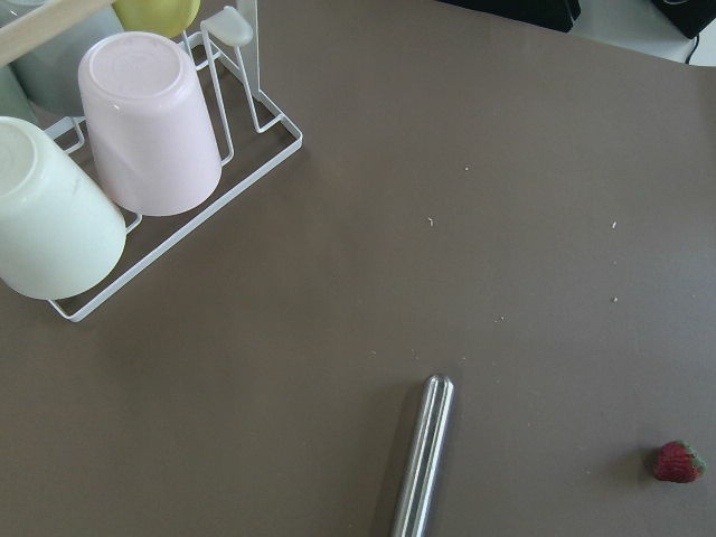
Point to the strawberry, then give the depth in mm.
=> (677,461), 392 millimeters
how far away is point (458,376) from the camera in this shot
=> ~418 millimeters
